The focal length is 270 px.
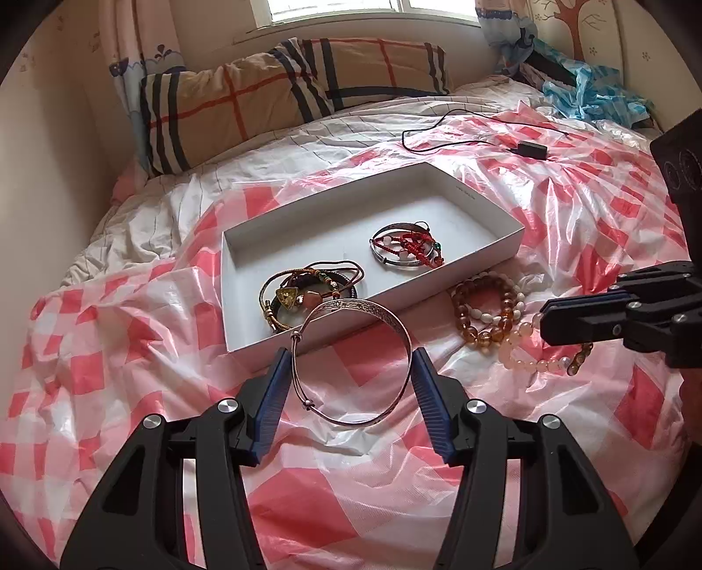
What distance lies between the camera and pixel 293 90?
689 mm

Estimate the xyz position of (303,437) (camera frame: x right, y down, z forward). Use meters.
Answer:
(-0.029, 0.097, 0.151)

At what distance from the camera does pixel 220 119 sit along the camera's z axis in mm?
649

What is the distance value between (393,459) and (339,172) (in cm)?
45.1

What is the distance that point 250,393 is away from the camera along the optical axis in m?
0.087

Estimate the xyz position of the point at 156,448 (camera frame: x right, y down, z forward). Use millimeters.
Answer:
(-54, 46, 51)

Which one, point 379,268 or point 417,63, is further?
point 417,63

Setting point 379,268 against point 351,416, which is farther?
point 379,268

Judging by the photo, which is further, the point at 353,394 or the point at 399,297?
the point at 399,297

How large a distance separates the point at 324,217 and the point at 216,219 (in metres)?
0.165

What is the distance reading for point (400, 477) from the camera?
12.3cm

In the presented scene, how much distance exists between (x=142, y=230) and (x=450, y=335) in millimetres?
644

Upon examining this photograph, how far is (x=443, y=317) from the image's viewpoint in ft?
0.688

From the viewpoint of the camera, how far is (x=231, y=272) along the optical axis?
277mm

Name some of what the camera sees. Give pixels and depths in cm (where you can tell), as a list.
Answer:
- red-and-white checked plastic sheet [132, 372]: 19.0 cm
- silver bangle [351, 359]
- white box [482, 205]: 27.2 cm

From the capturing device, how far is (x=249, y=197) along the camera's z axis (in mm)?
397

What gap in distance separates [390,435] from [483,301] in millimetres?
136

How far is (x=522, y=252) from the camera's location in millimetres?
243
